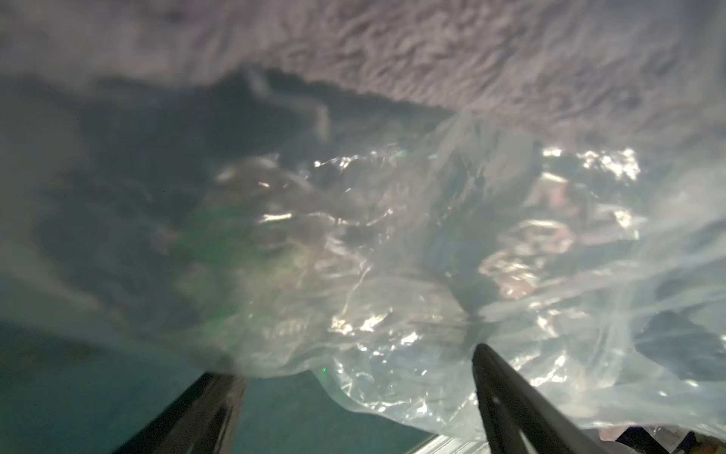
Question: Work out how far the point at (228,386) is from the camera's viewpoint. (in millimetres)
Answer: about 82 mm

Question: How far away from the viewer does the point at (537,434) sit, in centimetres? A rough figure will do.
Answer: about 6 cm

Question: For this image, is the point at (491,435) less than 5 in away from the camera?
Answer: yes

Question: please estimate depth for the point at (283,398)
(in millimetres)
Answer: about 134 mm

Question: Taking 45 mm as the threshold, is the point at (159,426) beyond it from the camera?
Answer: yes

